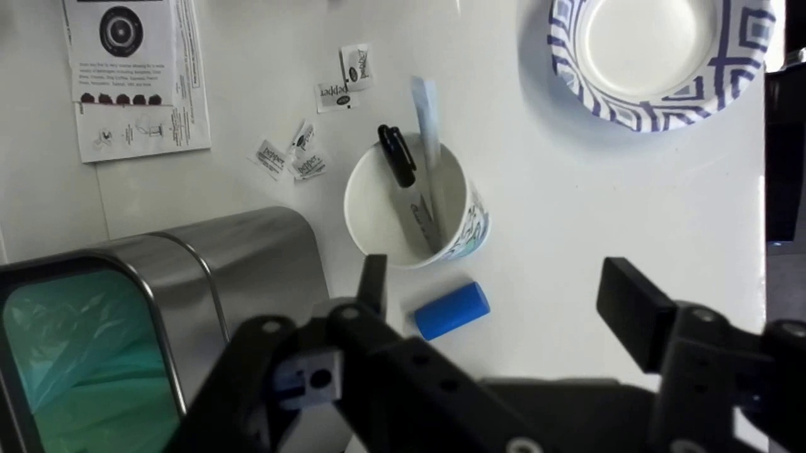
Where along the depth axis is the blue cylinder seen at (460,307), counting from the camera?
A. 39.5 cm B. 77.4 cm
A
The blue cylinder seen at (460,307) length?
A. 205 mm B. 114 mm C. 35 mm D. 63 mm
D
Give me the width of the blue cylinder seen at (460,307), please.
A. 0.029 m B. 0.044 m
A
